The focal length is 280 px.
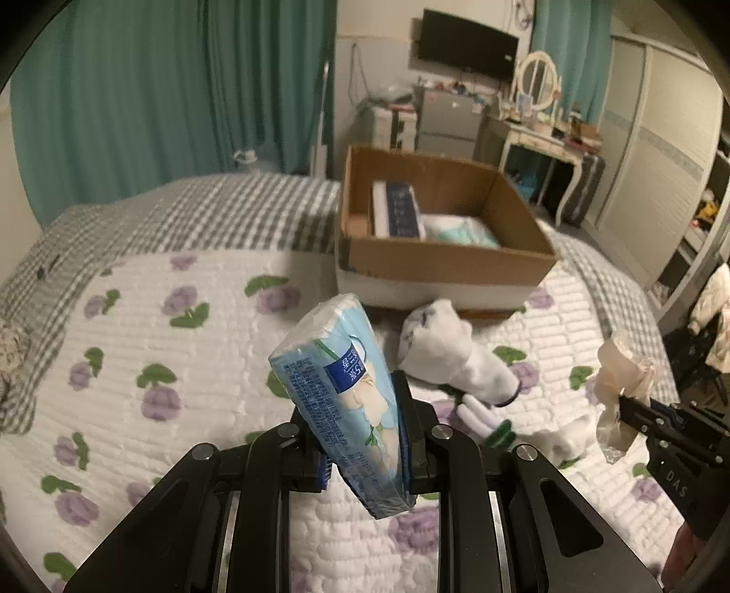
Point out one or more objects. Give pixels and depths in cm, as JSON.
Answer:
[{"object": "tilted tissue pack", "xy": [340, 392], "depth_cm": 6.5}, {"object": "box", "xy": [437, 255], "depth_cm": 22.1}, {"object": "bed", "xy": [151, 329], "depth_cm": 24.8}]

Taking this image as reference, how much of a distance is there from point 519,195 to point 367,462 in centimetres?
34.8

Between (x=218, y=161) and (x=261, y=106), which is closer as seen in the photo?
(x=261, y=106)

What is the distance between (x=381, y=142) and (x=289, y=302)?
1541 mm

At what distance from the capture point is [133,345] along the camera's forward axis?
233 millimetres

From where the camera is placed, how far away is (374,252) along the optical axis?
21.8cm

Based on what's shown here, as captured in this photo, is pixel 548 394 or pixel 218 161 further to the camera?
pixel 218 161

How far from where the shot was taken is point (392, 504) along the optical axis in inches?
2.94

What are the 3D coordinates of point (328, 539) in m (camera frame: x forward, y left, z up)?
(0.139, 0.022, -0.155)

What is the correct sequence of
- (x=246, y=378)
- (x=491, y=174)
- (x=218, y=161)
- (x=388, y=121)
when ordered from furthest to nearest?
1. (x=218, y=161)
2. (x=388, y=121)
3. (x=491, y=174)
4. (x=246, y=378)

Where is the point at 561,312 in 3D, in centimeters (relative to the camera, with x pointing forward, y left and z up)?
(31.1, -26.9, -0.8)

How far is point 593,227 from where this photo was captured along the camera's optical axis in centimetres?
180.8

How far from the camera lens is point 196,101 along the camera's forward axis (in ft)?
4.13

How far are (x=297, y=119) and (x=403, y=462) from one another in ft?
7.29

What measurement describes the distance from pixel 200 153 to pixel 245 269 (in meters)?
1.83

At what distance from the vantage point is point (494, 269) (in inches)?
9.34

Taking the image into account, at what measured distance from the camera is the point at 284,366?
6.4 centimetres

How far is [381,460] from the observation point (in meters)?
0.07
